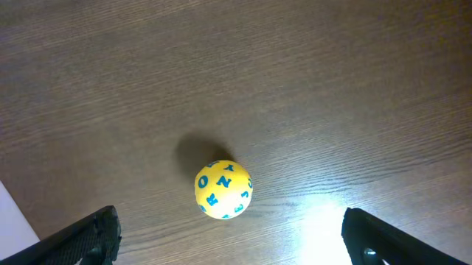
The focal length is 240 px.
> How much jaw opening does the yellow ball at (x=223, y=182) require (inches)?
2.4
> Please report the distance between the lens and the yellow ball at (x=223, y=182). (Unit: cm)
24.7
